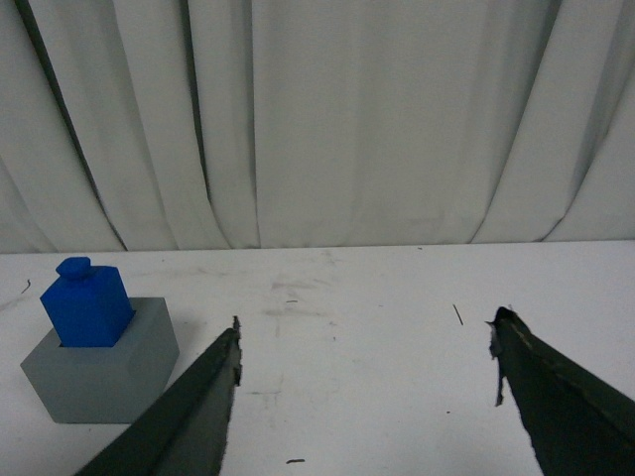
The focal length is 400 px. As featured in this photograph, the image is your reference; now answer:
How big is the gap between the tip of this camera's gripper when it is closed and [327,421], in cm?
29.8

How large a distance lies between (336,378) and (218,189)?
0.299m

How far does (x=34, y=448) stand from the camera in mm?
344

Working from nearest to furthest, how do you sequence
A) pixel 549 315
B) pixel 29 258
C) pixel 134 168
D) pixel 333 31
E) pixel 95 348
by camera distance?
pixel 95 348
pixel 333 31
pixel 549 315
pixel 134 168
pixel 29 258

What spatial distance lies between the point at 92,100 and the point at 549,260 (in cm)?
66.3

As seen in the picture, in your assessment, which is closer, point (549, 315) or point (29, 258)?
point (549, 315)

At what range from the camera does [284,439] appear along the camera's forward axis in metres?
0.348

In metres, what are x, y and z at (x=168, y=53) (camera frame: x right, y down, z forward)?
(-0.166, -0.210, 0.433)

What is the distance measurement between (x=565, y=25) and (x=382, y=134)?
0.228m

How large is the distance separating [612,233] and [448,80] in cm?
39.3

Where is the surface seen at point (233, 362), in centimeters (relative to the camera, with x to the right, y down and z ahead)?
(-2.1, 2.9, 9.7)

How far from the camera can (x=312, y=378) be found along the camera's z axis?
0.407 m

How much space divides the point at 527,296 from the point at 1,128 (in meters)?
0.708

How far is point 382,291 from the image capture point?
0.532 meters

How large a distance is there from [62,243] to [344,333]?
472 mm

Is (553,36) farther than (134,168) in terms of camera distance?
No

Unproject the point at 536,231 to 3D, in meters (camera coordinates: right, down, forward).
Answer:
(0.343, -0.018, 0.617)

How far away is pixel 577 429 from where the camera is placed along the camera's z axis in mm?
72

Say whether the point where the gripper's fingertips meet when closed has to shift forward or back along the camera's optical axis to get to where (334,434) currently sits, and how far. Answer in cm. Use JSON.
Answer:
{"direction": "forward", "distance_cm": 25.1}

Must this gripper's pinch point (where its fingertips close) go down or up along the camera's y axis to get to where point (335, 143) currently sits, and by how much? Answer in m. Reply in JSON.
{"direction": "up", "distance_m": 0.152}

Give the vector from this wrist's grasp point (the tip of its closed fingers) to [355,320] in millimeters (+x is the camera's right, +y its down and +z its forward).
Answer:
(38, 73, 382)

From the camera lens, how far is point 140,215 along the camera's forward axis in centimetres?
58.1

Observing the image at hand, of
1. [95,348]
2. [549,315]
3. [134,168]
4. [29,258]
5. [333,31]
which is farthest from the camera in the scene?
[29,258]

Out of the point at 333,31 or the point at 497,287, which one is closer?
the point at 333,31

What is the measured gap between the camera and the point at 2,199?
56.5 centimetres

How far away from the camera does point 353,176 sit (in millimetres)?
543

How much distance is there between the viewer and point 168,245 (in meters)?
0.621
